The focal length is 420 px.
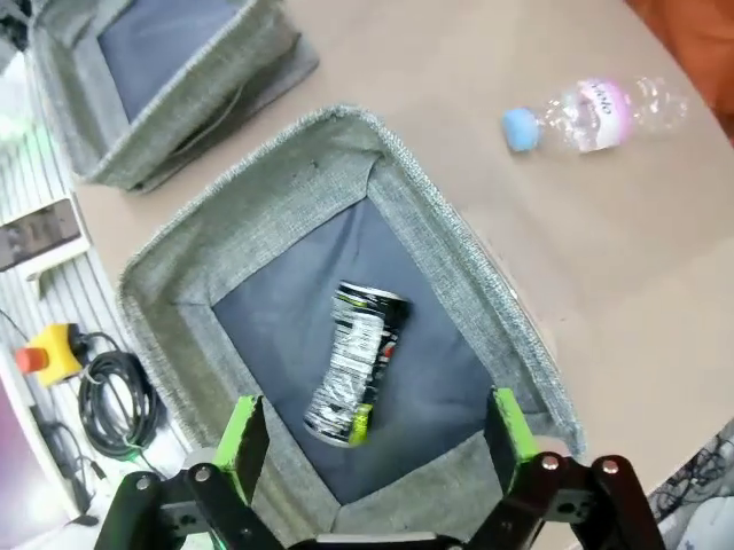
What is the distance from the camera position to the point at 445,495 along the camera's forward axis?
11.38 inches

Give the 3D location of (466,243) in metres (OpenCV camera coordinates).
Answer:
(0.056, -0.022, 0.228)

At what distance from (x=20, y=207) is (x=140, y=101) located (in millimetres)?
431

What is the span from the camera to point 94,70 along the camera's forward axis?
35.5 centimetres

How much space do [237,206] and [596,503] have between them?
0.290m

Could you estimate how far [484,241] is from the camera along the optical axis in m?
0.309

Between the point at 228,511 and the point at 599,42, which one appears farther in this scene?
the point at 599,42

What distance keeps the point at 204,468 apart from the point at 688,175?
1.348 feet

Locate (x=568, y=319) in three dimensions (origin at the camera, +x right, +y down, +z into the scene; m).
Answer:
(0.159, 0.029, 0.298)

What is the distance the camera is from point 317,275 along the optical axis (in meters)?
0.320

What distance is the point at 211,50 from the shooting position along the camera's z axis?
0.238m

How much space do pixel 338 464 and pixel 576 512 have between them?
10.14 inches

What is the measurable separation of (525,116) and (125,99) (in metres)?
0.388

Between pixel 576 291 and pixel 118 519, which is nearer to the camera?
pixel 118 519

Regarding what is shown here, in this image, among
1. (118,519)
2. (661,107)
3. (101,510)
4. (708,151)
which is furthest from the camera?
(101,510)

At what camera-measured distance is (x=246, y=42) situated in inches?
9.90

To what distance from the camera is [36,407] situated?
51.4 cm

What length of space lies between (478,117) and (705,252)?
24.1 cm

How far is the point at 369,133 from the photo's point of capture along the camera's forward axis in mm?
260

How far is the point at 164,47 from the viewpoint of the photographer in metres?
0.351

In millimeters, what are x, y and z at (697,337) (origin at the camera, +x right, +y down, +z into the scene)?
(294, 49, 279)

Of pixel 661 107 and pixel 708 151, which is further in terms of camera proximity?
pixel 708 151

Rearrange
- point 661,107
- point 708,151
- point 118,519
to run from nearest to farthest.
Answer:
1. point 118,519
2. point 661,107
3. point 708,151
